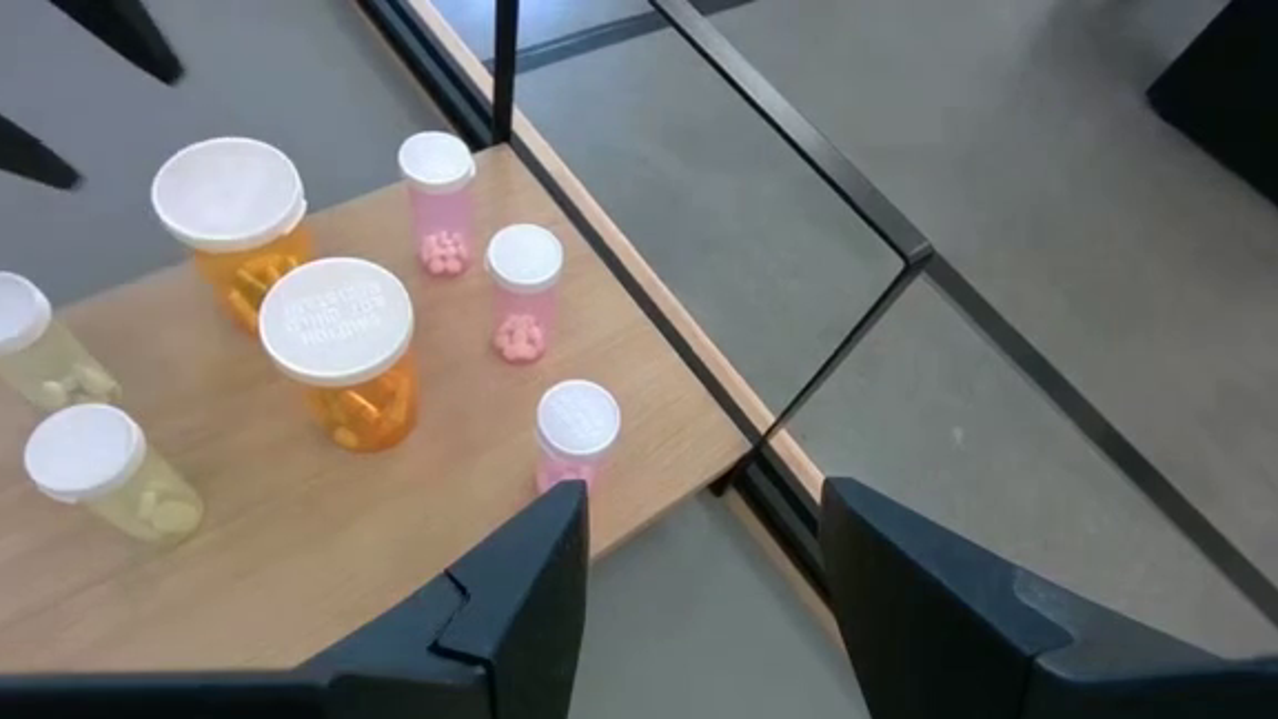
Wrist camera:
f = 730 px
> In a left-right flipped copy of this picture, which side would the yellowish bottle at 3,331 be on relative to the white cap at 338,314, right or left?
right
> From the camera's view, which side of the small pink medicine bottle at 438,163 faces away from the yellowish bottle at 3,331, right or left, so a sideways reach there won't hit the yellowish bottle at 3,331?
right
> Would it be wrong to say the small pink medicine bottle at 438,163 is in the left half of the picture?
no
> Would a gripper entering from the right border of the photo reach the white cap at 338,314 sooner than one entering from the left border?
no
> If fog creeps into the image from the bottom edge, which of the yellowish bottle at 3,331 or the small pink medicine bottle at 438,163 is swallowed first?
the yellowish bottle
